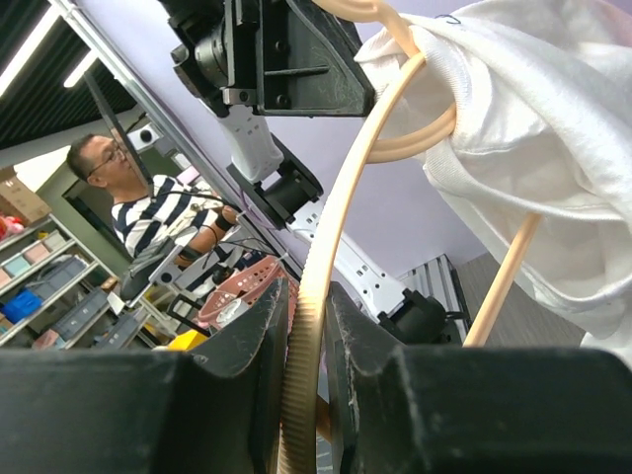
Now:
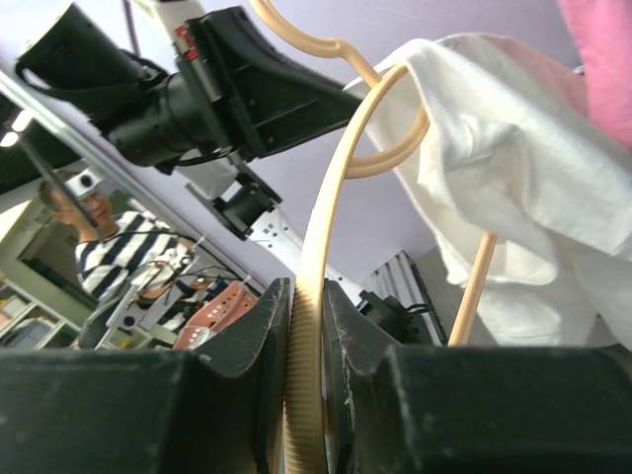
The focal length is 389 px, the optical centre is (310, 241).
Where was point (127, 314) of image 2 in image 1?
[166, 271]
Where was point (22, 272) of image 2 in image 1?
[65, 209]
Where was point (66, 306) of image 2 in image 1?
[101, 248]
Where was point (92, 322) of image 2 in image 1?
[135, 274]
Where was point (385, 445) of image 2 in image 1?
on the gripper
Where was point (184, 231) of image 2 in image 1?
[230, 199]
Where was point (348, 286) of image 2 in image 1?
[391, 283]
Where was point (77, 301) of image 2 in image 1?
[110, 244]
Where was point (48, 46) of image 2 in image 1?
moved
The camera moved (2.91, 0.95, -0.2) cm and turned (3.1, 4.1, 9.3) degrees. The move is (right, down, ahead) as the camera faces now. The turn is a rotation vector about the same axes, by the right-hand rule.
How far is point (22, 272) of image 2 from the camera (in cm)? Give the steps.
Same point in image 1: (65, 209)
Lens distortion: small
Without the rotation = (65, 209) rotated by (-3.1, -4.1, -9.3) degrees = (24, 273)
Disparity in x = 24 - 22 = 2 px, too small to triangulate
Depth by eye ≈ 389.8 cm
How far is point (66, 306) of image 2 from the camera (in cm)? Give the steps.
Same point in image 1: (101, 248)
Lens distortion: small
Without the rotation = (101, 248) rotated by (-3.1, -4.1, -9.3) degrees = (68, 307)
Disparity in x = 68 - 66 = 2 px, too small to triangulate
Depth by eye ≈ 403.0 cm
